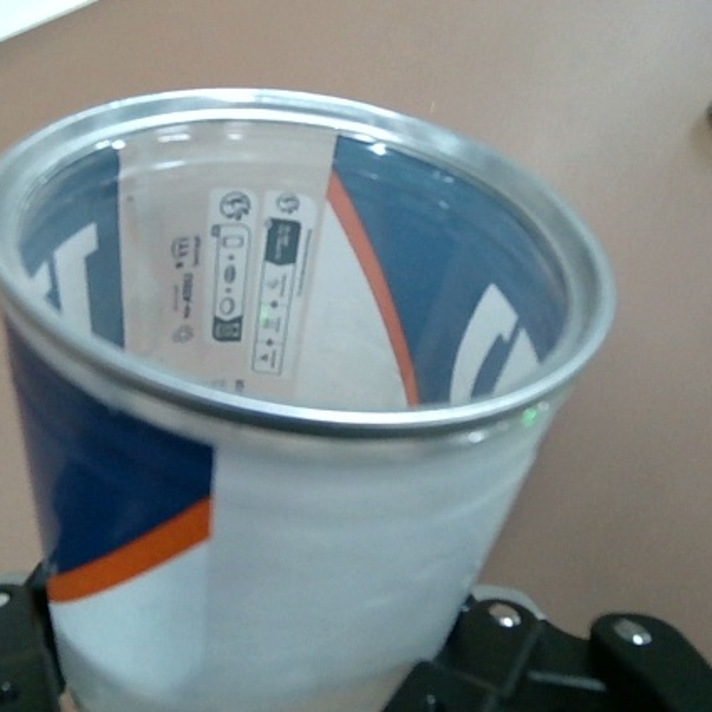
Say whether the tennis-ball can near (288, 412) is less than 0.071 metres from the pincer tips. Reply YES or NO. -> NO.
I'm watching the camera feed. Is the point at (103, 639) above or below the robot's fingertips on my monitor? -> Below.
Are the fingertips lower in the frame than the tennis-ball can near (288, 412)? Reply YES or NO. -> YES.
